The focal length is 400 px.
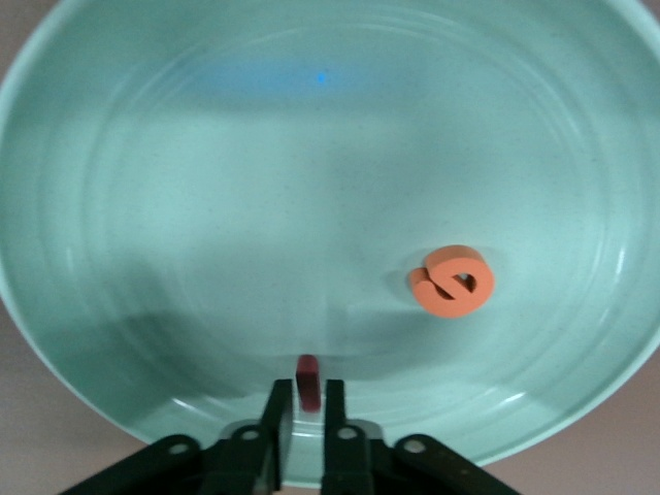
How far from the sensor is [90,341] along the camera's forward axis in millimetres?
129

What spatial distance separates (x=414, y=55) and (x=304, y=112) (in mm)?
30

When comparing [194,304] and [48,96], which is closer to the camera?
[48,96]

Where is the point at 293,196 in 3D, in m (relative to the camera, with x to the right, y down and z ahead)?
(-0.012, -0.016, 0.116)

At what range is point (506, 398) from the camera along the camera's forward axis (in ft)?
0.516

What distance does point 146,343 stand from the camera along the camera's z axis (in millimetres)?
142

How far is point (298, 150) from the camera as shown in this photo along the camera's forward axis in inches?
4.28

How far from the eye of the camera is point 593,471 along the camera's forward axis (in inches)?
8.67

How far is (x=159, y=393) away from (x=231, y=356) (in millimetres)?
31

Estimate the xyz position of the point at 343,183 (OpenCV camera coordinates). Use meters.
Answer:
(0.003, -0.020, 0.114)

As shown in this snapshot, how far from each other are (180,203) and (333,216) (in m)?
0.045

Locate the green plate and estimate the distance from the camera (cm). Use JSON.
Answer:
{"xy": [206, 206], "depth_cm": 11.7}

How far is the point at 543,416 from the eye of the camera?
6.02 inches

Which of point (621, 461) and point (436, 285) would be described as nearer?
point (436, 285)

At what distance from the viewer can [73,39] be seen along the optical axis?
7.7 cm

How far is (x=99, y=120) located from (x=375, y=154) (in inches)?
2.73

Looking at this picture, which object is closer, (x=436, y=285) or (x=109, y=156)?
(x=109, y=156)

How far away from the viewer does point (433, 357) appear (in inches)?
6.06
